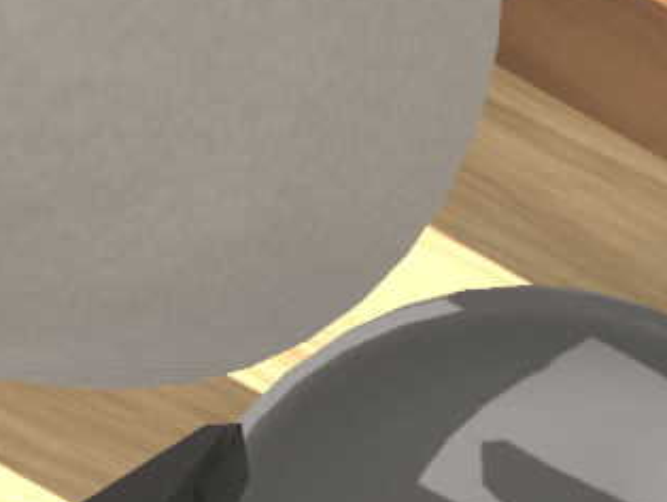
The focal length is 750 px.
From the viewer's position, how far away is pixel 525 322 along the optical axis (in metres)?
0.17

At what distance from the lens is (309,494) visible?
0.643 ft

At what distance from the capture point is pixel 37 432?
8.78 inches

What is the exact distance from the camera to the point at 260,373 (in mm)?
205

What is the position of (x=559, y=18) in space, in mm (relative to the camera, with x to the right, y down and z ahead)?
(52, -53, 170)

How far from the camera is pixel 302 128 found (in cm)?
4.2

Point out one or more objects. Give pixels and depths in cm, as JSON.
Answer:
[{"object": "bottle", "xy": [122, 73], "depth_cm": 3.2}]

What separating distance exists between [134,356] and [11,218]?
20 millimetres

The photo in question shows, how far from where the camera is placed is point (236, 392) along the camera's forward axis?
0.21 meters

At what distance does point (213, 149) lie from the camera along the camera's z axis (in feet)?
0.12

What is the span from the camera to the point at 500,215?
0.595ft

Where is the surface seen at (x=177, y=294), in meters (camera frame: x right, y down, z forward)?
(-0.009, 0.003, 0.045)
